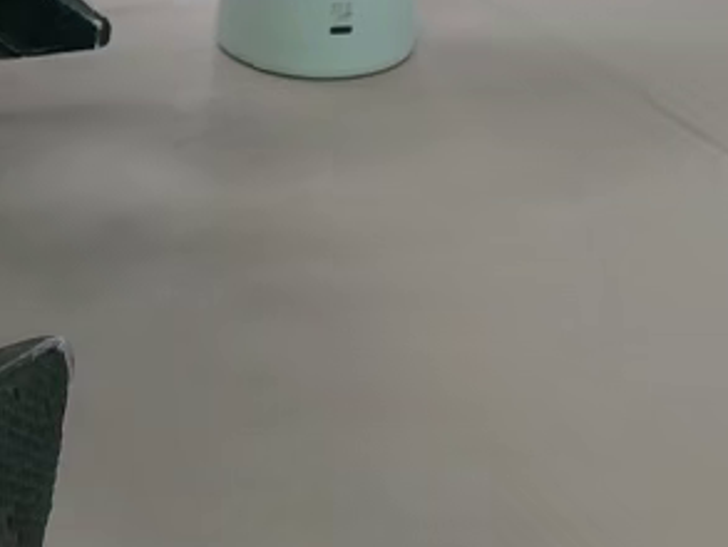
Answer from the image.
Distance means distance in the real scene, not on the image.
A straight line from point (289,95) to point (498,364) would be 158 mm long.
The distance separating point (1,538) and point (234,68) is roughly 308 mm.
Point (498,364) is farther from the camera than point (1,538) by 158 mm.
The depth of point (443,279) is 264 mm.
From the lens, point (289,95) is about 354 mm away.
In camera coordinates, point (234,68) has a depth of 369 mm.
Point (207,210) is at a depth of 284 mm.
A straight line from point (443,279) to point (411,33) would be 153 mm long.
